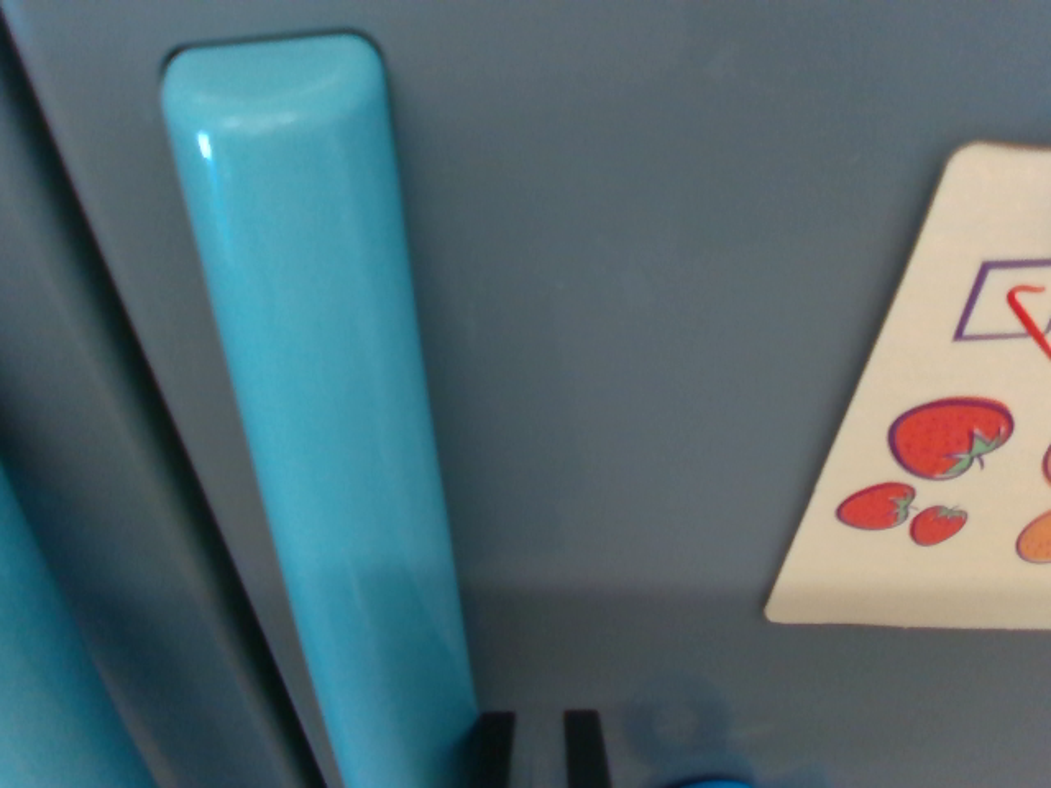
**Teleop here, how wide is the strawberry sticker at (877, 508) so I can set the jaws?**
1.0 centimeters

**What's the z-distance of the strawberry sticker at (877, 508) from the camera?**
15.1 centimeters

